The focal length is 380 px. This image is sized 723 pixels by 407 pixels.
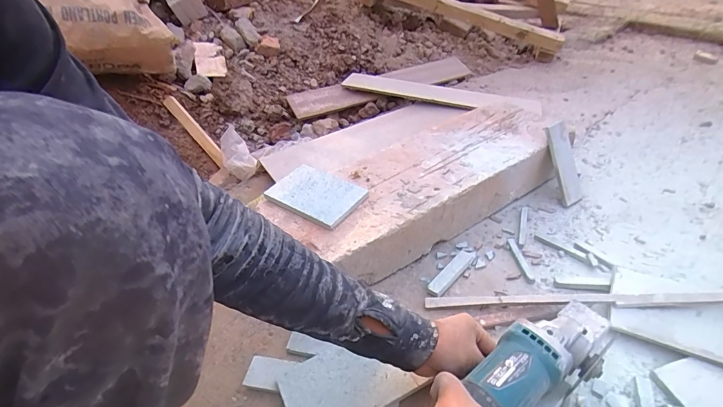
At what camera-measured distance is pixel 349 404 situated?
1.486 ft

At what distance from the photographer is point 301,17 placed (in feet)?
4.213

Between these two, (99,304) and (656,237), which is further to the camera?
(656,237)

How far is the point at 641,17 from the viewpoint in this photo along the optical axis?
1490 mm

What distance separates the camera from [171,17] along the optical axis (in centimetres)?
114.6

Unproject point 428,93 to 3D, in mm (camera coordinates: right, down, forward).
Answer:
(191, -314, 1083)

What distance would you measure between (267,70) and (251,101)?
0.433 ft

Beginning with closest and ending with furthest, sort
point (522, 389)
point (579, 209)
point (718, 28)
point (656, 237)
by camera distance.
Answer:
point (522, 389)
point (656, 237)
point (579, 209)
point (718, 28)

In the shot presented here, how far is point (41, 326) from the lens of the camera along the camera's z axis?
0.129 metres

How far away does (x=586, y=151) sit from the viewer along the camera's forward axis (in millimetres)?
888

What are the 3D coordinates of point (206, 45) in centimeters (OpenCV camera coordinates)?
(-44.3, -45.3, 109.1)

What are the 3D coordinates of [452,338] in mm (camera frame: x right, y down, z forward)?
(96, 143, 403)

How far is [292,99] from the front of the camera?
110.0cm

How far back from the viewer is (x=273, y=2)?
1269 mm

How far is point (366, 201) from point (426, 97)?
1.872ft

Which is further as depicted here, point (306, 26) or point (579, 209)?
point (306, 26)

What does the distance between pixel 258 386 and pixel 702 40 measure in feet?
5.767

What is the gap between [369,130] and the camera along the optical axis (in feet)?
3.316

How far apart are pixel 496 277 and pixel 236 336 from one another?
0.411m

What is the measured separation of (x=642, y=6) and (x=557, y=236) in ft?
4.758

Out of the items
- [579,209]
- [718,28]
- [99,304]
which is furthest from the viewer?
[718,28]

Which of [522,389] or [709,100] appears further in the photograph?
[709,100]

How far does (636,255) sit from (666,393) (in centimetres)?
23.9
